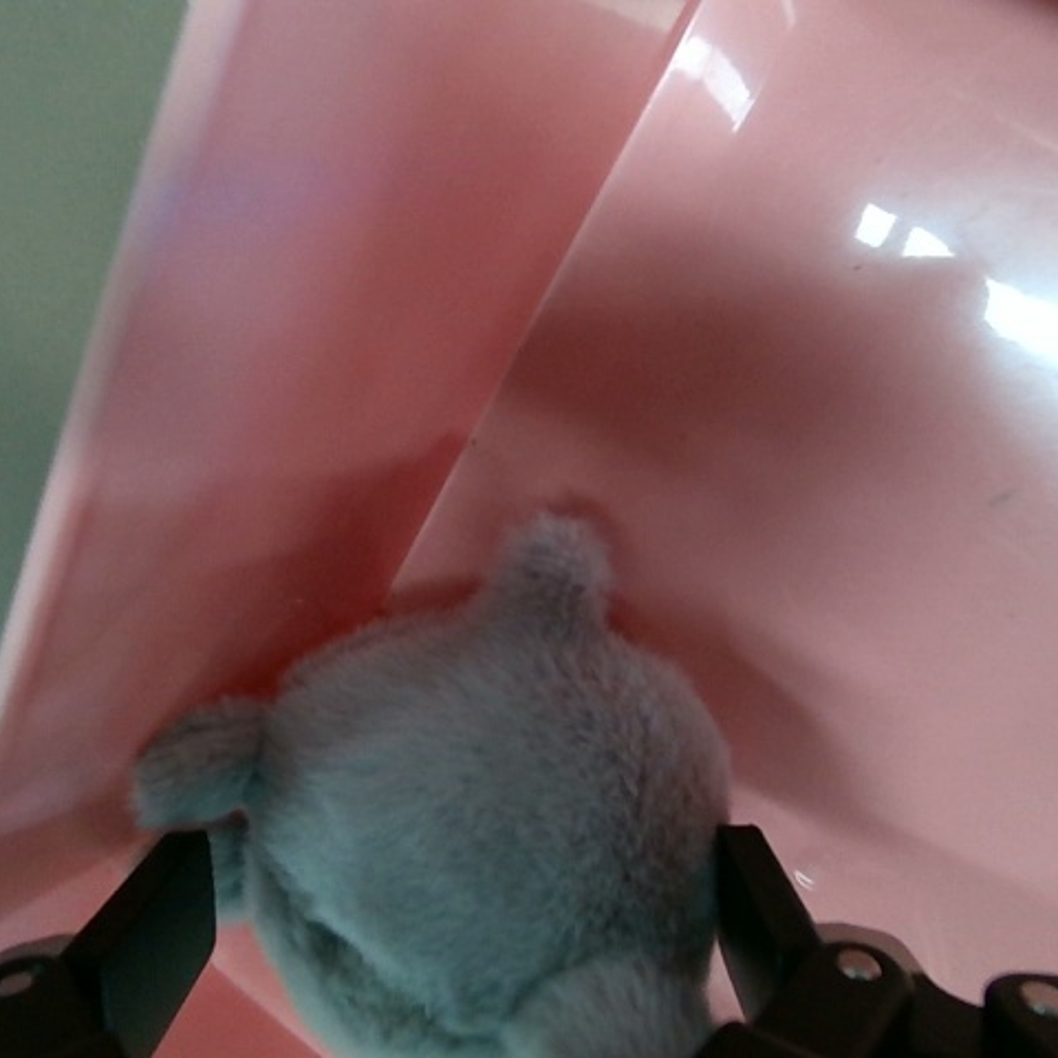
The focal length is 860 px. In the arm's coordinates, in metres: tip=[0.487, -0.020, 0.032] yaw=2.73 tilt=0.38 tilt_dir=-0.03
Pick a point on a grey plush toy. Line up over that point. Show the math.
Grey plush toy: at (461, 847)
Where the gripper would land: (465, 842)
Gap right in the picture ≈ 0.012 m
Gap up in the picture ≈ 0.020 m
Picture right, in the arm's axes = (cos(yaw), sin(yaw)) = (cos(2.73), sin(2.73)) = (-0.916, 0.400)
Picture up, in the arm's axes = (-sin(yaw), cos(yaw)) = (-0.400, -0.916)
Move = gap right · picture right + gap up · picture up = 0.012 · (-0.916, 0.400) + 0.020 · (-0.400, -0.916) = (-0.019, -0.014) m
Target = tip + move = (0.487, -0.020) + (-0.019, -0.014) = (0.468, -0.034) m
Distance to move = √((-0.019)² + (-0.014)²) = 0.024 m
Lined up already (within 0.02 m)? 0.024 ≥ 0.02, so no
